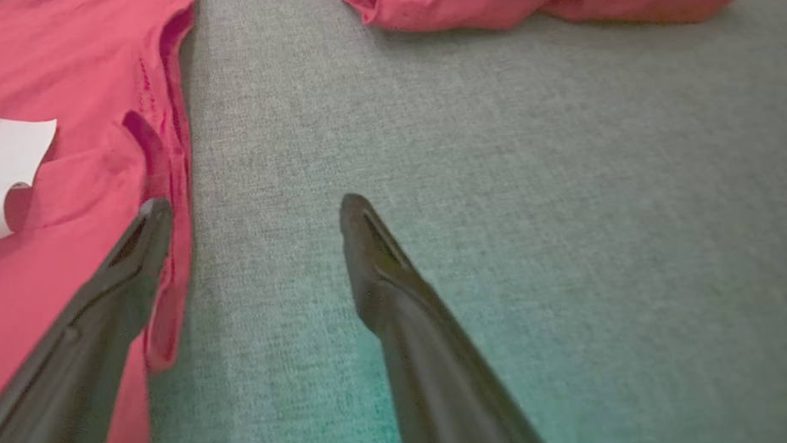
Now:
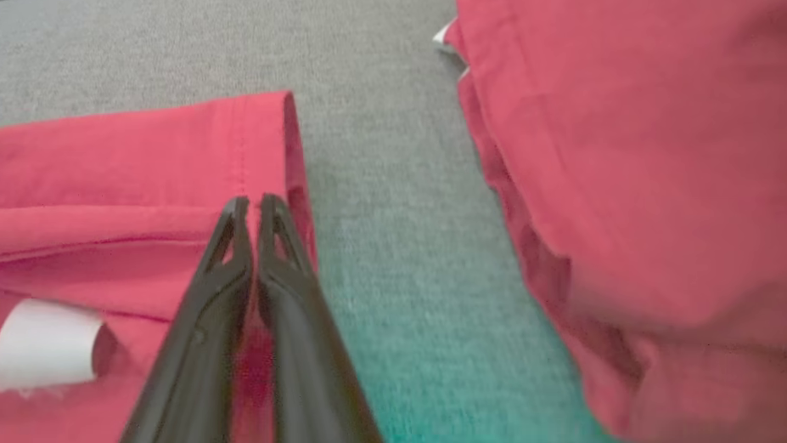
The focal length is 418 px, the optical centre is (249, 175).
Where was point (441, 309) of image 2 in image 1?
[293, 16]
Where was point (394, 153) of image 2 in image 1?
out of view
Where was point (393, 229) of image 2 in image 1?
out of view
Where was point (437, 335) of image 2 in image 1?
[291, 26]
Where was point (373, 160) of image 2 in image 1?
out of view
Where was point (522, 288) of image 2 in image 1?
[339, 1]
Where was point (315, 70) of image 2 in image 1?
out of view
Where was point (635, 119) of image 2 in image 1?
out of view
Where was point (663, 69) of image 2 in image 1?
out of view
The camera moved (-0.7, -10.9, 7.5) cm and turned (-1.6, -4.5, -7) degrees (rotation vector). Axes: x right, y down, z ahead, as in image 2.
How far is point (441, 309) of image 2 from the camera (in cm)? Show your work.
Same point in image 1: (293, 16)
Lens distortion: small
With the camera's turn undone = (293, 16) rotated by (1.6, 4.5, 7) degrees = (347, 9)
Shift in y = 9 - 309 = -300 px
Pixels from centre = 9 - 175 = -166 px
Depth = (focal length * move down - pixels from centre * move ahead) / shift = (418 * (-10.9) - (-166) * 7.5) / (-300) = (-4556.2 - (-1245)) / (-300) = -3311.2 / (-300) = 11.0 cm
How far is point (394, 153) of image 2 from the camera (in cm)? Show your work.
Same point in image 1: out of view, so can't triangulate
Depth ≈ 14.1 cm
